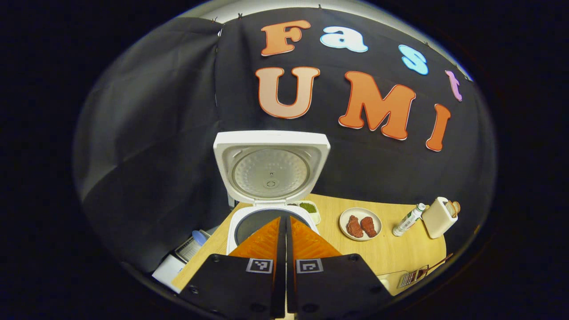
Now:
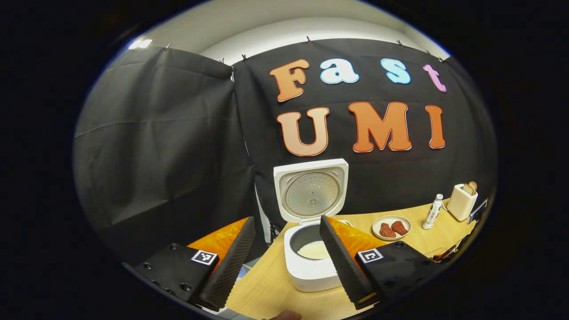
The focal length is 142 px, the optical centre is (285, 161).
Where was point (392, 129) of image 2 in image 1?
[391, 112]
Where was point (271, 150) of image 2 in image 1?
[243, 106]
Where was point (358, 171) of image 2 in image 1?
[339, 147]
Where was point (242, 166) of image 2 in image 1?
[207, 125]
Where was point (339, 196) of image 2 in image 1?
[308, 181]
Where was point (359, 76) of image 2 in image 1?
[368, 48]
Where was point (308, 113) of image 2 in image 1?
[294, 70]
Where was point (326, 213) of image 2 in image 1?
[288, 197]
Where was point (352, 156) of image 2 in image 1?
[335, 128]
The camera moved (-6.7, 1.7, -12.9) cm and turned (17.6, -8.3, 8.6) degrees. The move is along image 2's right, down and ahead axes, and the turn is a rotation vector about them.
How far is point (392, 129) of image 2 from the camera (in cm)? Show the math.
Same point in image 1: (391, 112)
Lens distortion: too large to triangulate
Depth ≈ 61.1 cm
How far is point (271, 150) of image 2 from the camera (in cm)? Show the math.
Same point in image 1: (243, 106)
Lens distortion: too large to triangulate
Depth ≈ 100.0 cm
